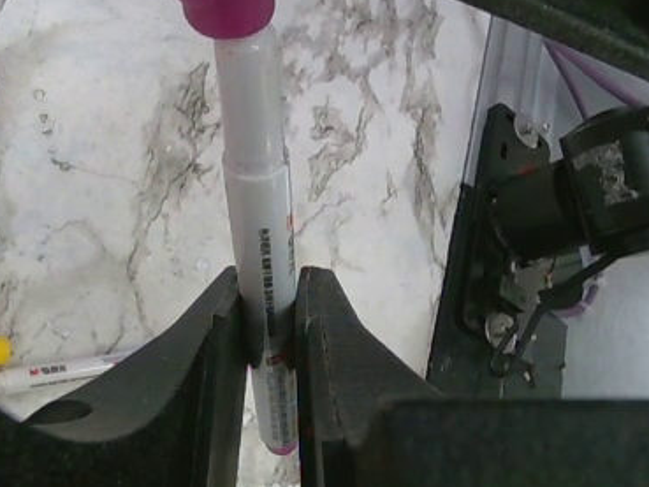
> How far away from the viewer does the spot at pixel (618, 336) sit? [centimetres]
Maybe 58.0 centimetres.
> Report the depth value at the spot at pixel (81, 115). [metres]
The camera is 0.330 metres from the spot at pixel (81, 115).
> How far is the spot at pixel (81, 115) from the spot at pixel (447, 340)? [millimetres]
About 262 millimetres, straight-line.
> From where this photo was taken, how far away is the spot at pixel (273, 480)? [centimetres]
Estimated at 34.7 centimetres.
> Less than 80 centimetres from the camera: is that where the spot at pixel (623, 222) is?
Yep.
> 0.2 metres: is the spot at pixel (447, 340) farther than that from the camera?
Yep.
